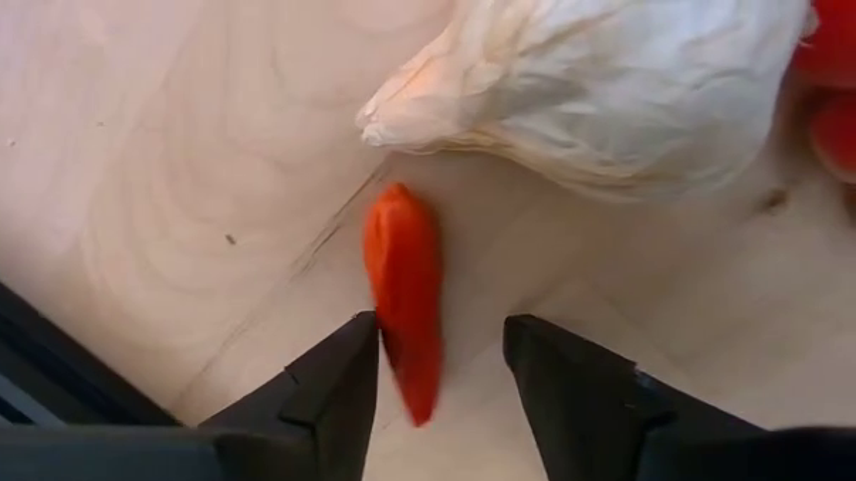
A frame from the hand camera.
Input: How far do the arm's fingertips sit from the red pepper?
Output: 0.7 inches
